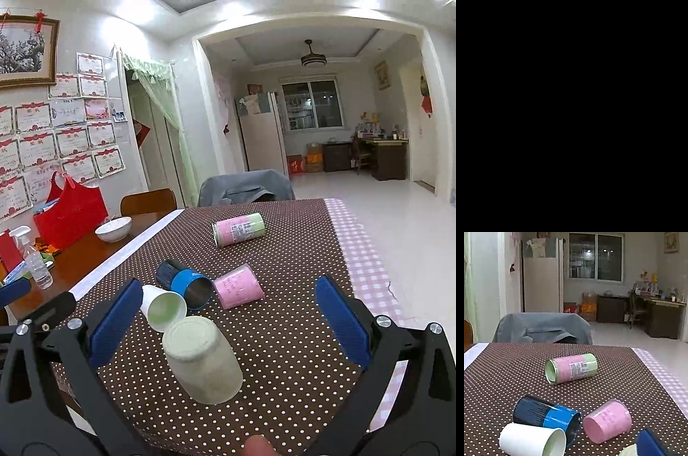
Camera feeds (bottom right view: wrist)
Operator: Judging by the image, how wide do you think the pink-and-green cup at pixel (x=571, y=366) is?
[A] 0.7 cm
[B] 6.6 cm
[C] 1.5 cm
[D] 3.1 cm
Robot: [B]
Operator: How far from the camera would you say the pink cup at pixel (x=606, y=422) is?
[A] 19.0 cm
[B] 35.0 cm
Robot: [B]
